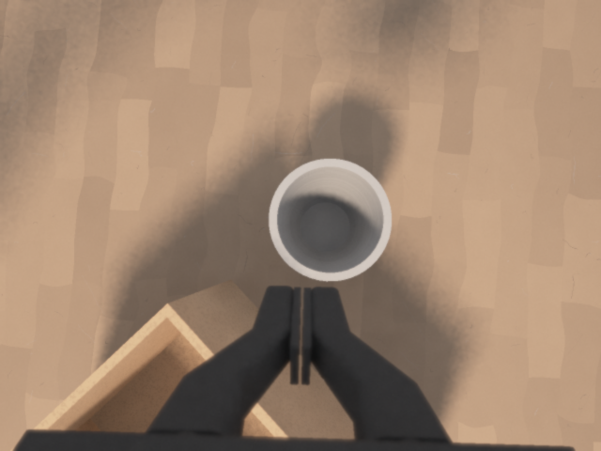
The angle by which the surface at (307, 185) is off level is 82 deg.
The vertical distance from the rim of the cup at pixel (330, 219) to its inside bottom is 0.076 m.
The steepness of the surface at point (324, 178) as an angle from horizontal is 83 deg.
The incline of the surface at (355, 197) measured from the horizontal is 81 deg.
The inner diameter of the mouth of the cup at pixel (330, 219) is 0.060 m.
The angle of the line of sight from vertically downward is 4 deg.
